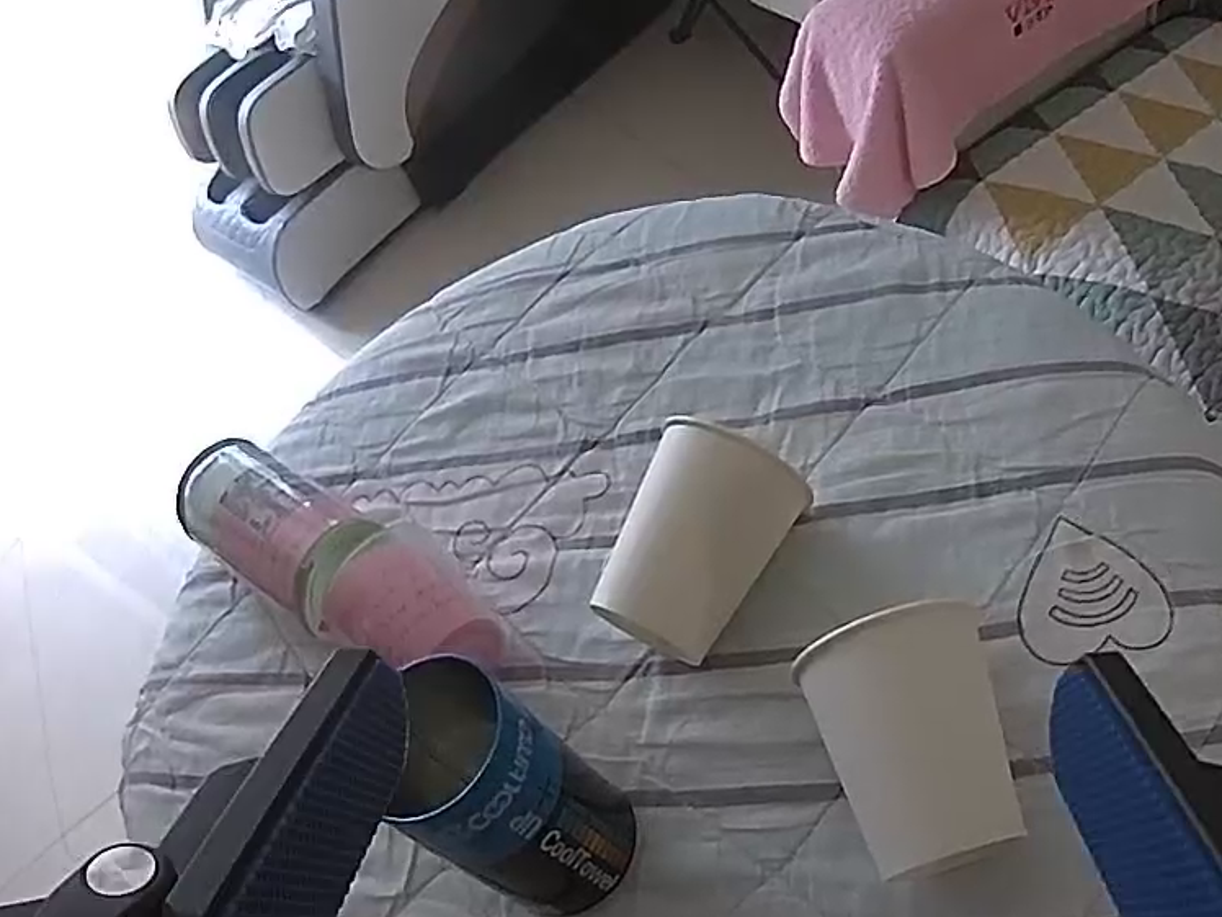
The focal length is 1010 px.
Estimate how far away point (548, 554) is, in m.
0.485
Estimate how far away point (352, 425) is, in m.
0.583
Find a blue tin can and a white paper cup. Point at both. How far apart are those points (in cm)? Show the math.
Blue tin can: at (492, 795), depth ≈ 30.6 cm
White paper cup: at (900, 690), depth ≈ 33.3 cm
Gap across the image ≈ 13.9 cm
Depth gap = 33.3 - 30.6 = 2.7 cm
Straight-line distance = sqrt(gap across the image^2 + depth gap^2) = sqrt(13.9^2 + 2.7^2) = 14.2 cm
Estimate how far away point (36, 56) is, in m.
2.256
